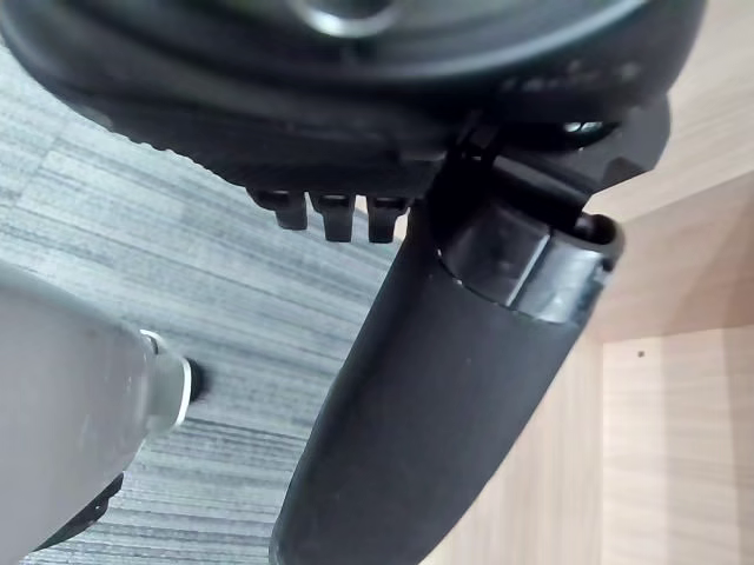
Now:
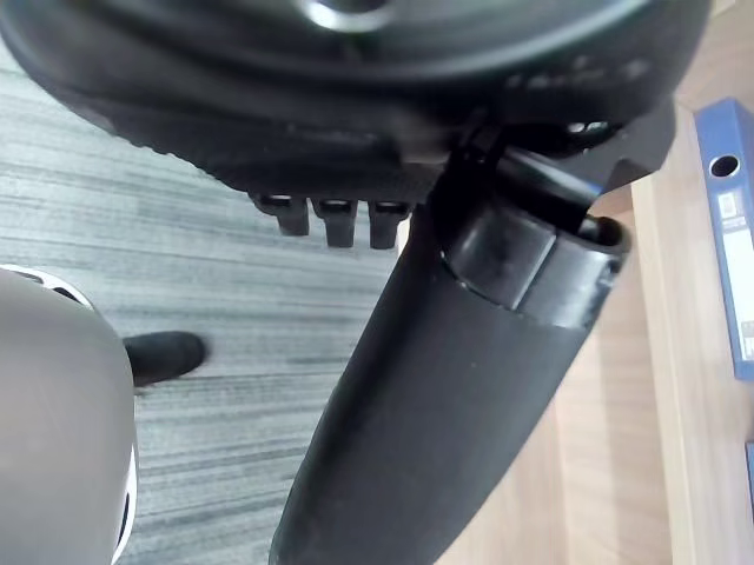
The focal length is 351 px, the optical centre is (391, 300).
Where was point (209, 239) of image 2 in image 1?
[246, 263]
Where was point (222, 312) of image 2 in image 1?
[236, 345]
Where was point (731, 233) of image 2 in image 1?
out of view
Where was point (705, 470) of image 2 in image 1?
out of view
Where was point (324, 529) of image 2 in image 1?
on the gripper
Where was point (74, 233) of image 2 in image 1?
[107, 225]
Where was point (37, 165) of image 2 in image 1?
[93, 149]
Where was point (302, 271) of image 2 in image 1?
[335, 318]
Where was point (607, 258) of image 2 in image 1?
on the gripper
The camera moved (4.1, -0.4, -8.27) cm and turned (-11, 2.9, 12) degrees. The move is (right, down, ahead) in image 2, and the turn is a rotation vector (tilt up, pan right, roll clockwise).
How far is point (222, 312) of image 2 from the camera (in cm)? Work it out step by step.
Same point in image 1: (236, 345)
Lens distortion: small
Corrected for the turn = (236, 345) rotated by (11, -2.9, -12) degrees = (223, 311)
Parallax in x = 223 - 222 = 1 px, too small to triangulate
Depth ≈ 55.9 cm
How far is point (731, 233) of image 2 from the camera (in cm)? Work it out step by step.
Same point in image 1: out of view, so can't triangulate
Depth ≈ 36.5 cm
